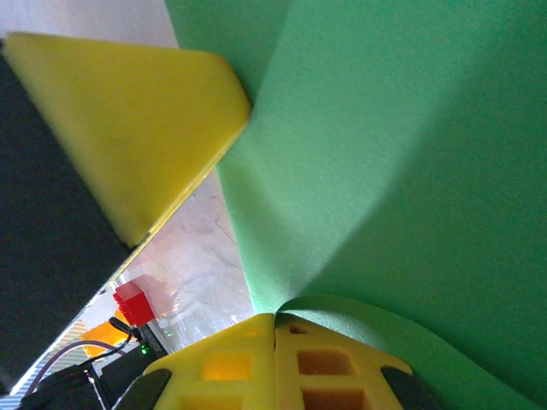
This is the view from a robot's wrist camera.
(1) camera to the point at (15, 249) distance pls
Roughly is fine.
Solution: The point at (15, 249) sits about 5 cm away.
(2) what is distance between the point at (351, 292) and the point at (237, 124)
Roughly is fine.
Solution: Close to 4 cm.
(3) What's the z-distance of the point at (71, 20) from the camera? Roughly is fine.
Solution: It's about 17 cm away.
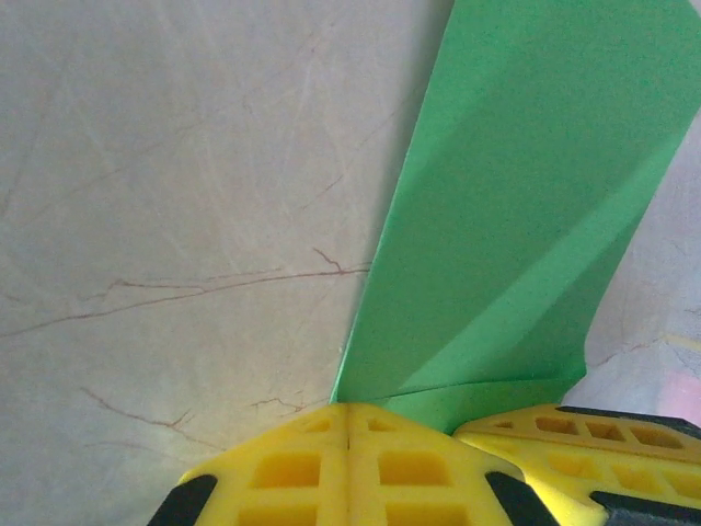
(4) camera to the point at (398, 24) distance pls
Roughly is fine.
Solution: The point at (398, 24) sits about 7 cm away.
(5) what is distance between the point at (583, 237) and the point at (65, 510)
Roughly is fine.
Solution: Close to 13 cm.
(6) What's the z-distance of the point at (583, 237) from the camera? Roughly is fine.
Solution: It's about 12 cm away.
